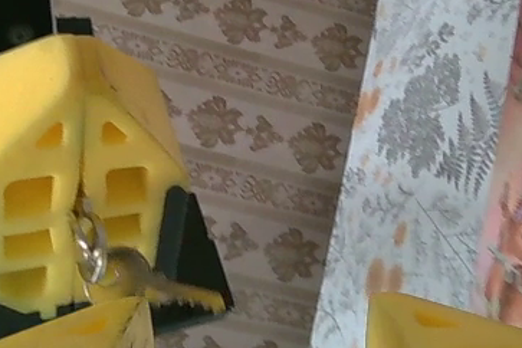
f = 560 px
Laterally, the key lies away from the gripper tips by 2.9 centimetres to the left.
